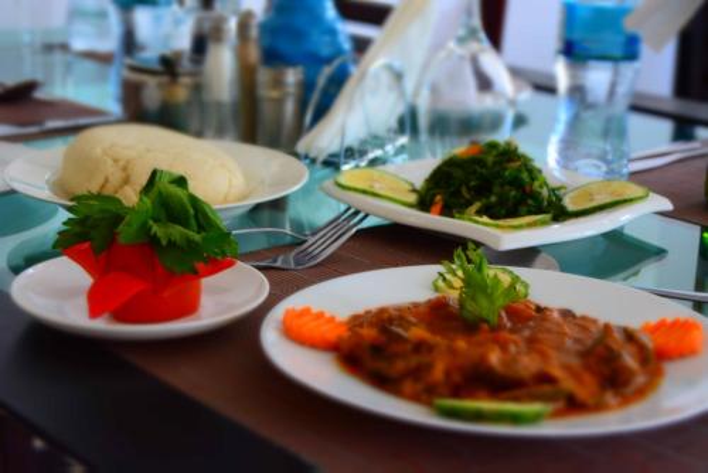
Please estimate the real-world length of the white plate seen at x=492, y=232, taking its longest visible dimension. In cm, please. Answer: About 24.3 centimetres.
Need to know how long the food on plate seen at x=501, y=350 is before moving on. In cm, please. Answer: About 22.0 centimetres.
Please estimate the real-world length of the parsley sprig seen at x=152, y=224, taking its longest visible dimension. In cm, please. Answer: About 9.3 centimetres.
